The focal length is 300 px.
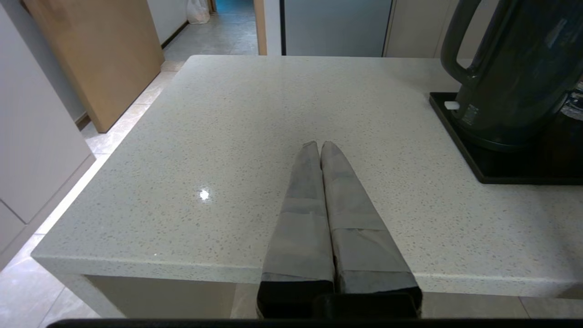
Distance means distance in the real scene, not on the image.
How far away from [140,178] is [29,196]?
5.168 ft

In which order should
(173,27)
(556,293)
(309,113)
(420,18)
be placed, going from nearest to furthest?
(556,293)
(309,113)
(420,18)
(173,27)

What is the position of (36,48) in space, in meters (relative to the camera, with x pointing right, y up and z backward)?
(-1.476, 0.687, -1.687)

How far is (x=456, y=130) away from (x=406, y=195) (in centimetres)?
17.9

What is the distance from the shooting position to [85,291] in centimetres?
40.3

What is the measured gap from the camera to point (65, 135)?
1677mm

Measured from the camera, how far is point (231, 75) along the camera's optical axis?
692 millimetres

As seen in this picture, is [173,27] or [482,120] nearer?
[482,120]

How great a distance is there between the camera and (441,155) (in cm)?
46.9

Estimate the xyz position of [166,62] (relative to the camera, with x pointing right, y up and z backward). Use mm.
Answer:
(-1401, 1177, -3260)

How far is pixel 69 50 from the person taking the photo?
69.65 inches

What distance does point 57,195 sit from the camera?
1664 millimetres

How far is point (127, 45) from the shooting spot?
94.41 inches

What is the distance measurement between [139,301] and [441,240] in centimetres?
44.5

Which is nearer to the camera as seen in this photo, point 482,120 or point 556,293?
point 556,293

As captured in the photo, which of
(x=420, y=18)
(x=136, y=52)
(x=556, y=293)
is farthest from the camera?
(x=136, y=52)

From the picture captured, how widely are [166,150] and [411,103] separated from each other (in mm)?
467

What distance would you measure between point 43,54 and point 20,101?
52.7 cm

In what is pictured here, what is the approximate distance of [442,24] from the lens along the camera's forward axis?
1.770 metres

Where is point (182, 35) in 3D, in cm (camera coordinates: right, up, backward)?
(-143.2, 172.8, -383.0)

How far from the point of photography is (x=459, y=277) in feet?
1.057

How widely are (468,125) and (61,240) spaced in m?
0.609

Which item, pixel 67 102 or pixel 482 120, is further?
pixel 67 102
